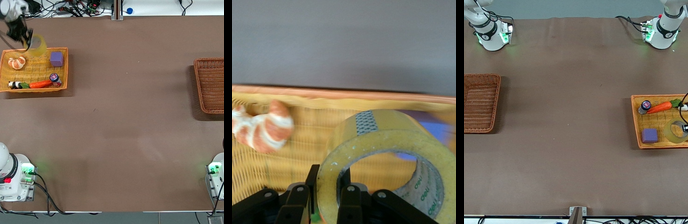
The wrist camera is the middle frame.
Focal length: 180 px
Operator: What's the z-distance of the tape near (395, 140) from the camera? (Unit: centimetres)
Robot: ~11.9 cm.
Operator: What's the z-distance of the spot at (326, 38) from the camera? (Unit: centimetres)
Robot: ~28.2 cm.
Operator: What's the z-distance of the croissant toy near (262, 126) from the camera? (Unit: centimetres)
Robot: ~27.1 cm.
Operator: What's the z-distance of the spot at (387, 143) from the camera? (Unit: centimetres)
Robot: ~12.0 cm.
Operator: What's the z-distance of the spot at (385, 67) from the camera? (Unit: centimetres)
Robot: ~29.2 cm.
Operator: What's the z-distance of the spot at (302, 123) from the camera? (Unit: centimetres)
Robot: ~31.3 cm.
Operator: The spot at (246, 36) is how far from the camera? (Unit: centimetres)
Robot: ~28.0 cm.
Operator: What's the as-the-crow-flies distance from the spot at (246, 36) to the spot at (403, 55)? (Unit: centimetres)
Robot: ~24.9 cm.
